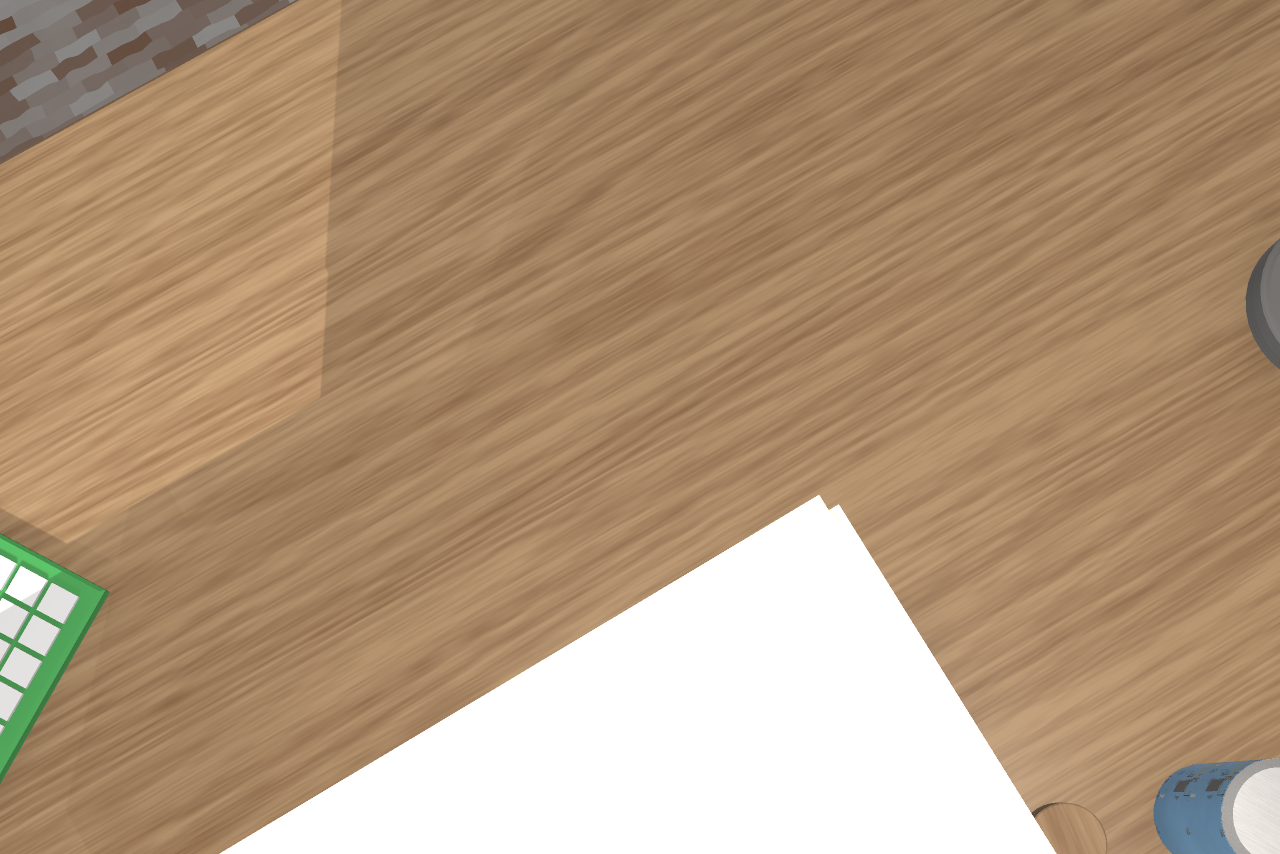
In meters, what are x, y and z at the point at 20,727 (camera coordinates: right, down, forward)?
(-0.322, 0.156, 1.068)

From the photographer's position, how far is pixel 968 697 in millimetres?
1087

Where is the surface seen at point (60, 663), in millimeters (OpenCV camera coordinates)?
(-303, 124, 1075)

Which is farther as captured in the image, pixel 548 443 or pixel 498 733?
pixel 548 443

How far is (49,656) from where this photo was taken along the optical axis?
3.526ft

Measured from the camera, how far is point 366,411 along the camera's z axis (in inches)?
43.82

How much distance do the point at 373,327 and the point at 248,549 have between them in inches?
5.43

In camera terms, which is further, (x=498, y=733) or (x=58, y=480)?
(x=58, y=480)

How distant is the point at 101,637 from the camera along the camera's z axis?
1.090 m

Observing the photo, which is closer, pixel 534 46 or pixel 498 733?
pixel 498 733

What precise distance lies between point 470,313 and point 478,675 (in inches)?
7.76

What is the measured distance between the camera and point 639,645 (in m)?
0.585

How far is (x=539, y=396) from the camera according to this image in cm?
111.5

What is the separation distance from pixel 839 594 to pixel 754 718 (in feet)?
0.141

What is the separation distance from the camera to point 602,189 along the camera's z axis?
1136 mm

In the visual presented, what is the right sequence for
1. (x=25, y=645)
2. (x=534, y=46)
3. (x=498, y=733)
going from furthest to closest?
(x=534, y=46), (x=25, y=645), (x=498, y=733)

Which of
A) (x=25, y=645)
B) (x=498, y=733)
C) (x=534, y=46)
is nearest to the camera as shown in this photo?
(x=498, y=733)

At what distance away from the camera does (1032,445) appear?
1.111 m

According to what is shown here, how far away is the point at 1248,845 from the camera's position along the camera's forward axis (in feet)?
3.089

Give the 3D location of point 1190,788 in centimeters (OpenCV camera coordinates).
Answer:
(27.2, 17.9, 101.4)

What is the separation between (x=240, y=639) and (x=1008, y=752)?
41.1 cm

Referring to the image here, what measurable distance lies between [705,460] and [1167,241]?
0.930 ft

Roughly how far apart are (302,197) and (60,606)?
25.7 centimetres
